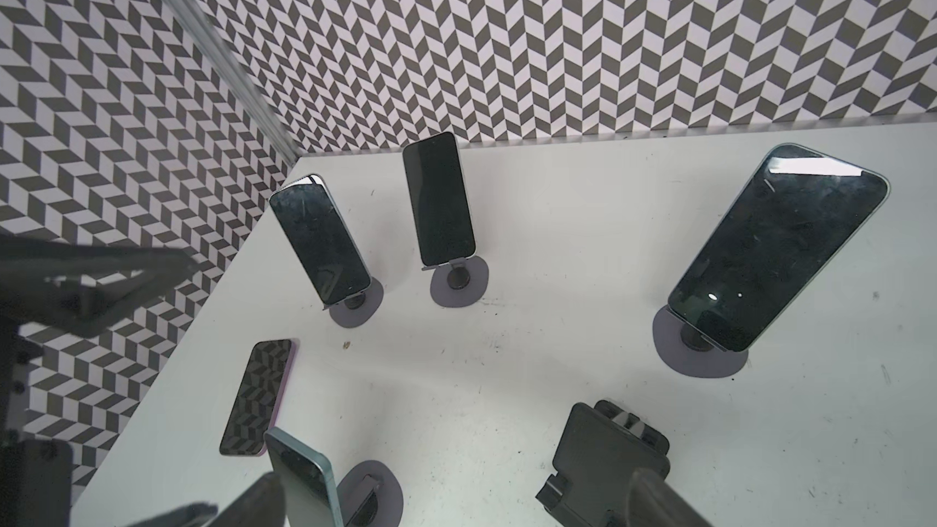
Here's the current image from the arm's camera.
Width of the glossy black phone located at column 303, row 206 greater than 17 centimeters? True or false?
False.

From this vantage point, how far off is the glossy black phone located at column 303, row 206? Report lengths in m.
Maybe 0.445 meters.

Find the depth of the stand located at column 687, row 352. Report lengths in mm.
369 millimeters.

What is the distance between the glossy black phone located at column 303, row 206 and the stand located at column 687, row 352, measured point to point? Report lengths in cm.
Roughly 44.9 centimeters.

